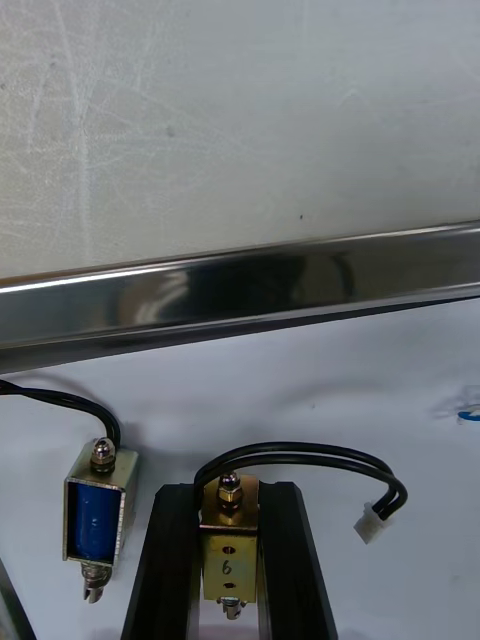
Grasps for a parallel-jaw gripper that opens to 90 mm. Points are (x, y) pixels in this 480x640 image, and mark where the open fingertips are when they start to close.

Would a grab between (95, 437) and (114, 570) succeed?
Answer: No

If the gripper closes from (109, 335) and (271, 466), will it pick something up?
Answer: No

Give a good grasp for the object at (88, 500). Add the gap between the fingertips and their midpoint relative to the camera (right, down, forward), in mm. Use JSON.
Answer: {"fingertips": [[34, 512], [171, 528]], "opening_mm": 39, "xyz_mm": [-37, 61, 113]}

